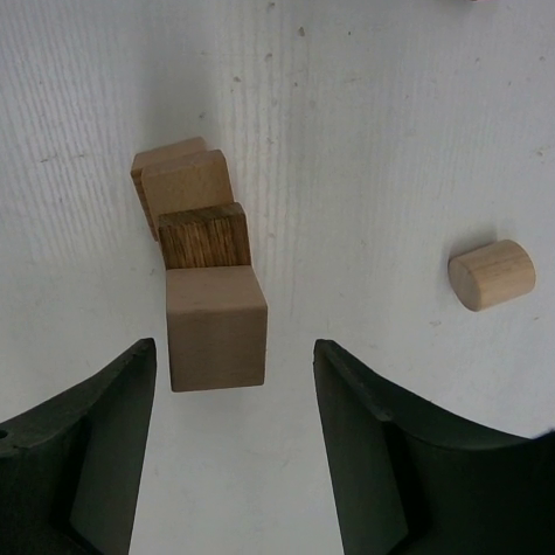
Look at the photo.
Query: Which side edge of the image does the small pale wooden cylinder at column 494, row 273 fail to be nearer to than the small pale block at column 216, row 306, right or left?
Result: left
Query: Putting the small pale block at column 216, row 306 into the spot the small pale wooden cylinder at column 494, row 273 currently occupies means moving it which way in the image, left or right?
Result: right
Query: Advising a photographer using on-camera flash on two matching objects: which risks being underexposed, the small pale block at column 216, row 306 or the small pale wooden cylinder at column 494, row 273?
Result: the small pale wooden cylinder
